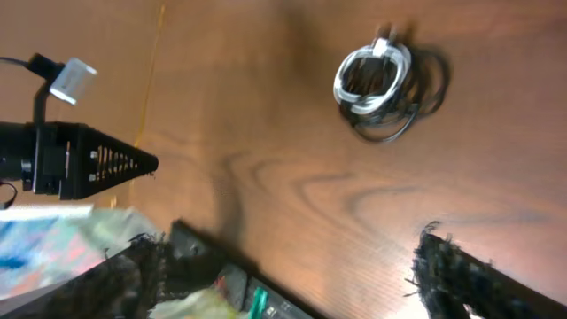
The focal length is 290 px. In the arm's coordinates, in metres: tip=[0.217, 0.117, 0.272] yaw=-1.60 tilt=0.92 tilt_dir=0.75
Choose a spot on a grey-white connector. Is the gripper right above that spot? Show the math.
Grey-white connector: pixel (77, 74)
Spot straight below the gripper: (465, 227)
Error right in the picture ≈ -0.250 m
Error up in the picture ≈ 0.143 m
Picture right, in the arm's axes = (cos(yaw), sin(yaw)) = (cos(-1.60), sin(-1.60)) = (-0.029, -1.000)
Picture up, in the arm's axes = (-sin(yaw), cos(yaw)) = (1.000, -0.029)
Move = error right · picture right + error up · picture up = -0.250 · (-0.029, -1.000) + 0.143 · (1.000, -0.029) = (0.150, 0.246) m
Target = tip + move = (0.217, 0.117) + (0.150, 0.246) = (0.367, 0.363) m
Distance to move = √(0.150² + 0.246²) = 0.288 m
Lined up (within 0.02 m)? 0.288 ≥ 0.02, so no
